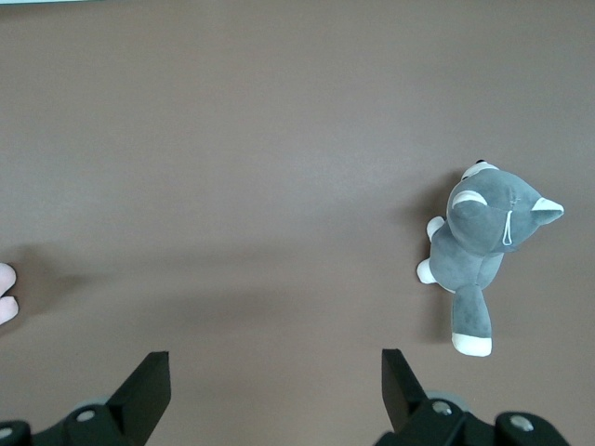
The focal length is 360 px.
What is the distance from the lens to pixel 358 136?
23.38 inches

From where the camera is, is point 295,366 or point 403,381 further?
point 295,366

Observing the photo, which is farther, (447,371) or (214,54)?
(447,371)

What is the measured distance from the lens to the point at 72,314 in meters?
0.606

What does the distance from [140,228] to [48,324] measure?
0.231m

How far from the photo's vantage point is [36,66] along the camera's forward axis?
58.1cm

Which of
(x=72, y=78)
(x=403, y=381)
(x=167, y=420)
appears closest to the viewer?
(x=403, y=381)

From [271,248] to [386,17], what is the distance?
0.424 m

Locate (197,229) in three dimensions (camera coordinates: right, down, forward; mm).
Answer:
(-171, 9, 600)

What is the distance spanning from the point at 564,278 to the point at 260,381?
552 millimetres

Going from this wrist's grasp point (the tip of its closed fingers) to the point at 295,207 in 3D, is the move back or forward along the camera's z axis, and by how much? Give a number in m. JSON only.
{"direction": "forward", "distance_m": 0.436}

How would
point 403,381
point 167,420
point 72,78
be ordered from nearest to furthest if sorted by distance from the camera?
point 403,381, point 72,78, point 167,420

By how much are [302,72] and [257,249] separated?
30.1cm

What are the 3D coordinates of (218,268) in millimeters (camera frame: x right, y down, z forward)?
(-136, 73, 605)

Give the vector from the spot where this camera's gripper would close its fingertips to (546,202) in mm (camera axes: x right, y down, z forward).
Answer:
(322, -88, 287)

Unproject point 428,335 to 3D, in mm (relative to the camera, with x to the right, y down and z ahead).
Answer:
(221, 192, 617)

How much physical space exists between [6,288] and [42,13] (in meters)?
0.449

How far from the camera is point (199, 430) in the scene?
24.51 inches

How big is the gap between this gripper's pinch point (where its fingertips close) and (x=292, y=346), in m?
0.475

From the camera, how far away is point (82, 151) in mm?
589

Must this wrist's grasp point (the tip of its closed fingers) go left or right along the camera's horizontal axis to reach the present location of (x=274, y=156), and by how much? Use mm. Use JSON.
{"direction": "left", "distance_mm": 31}

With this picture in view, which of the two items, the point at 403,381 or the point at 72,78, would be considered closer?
the point at 403,381

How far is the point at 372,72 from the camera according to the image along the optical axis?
58.7cm

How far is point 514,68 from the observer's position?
58.9 cm

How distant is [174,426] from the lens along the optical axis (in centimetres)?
62.1

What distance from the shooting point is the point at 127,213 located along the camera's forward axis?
59.6 cm

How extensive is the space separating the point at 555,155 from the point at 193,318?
0.669 m
